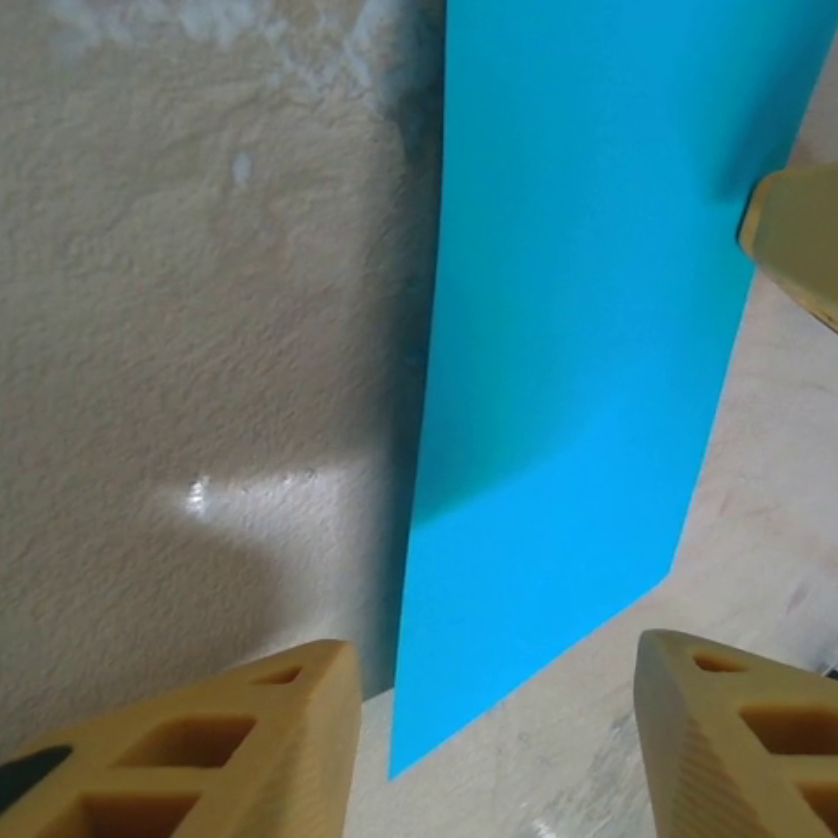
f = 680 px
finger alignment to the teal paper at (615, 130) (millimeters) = 18 right / 66 up
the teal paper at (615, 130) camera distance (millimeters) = 101
